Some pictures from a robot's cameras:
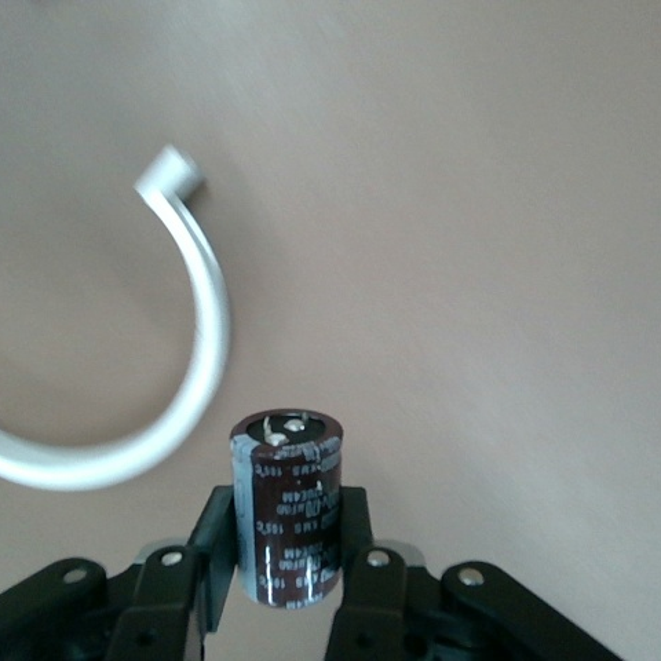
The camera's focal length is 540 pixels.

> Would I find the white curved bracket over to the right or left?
Left.
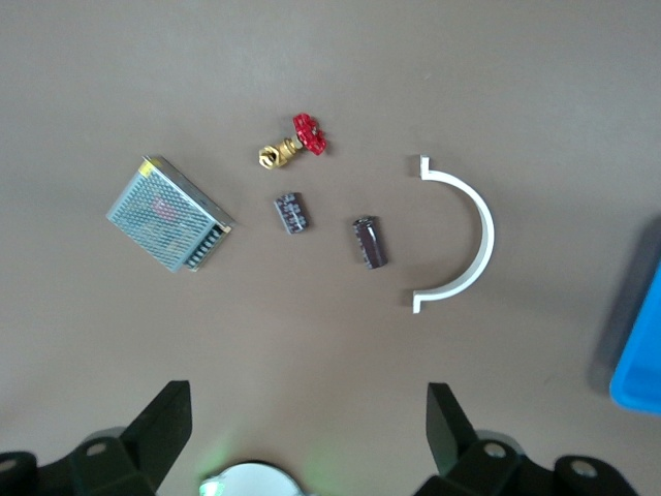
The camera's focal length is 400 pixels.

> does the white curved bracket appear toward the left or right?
Right.
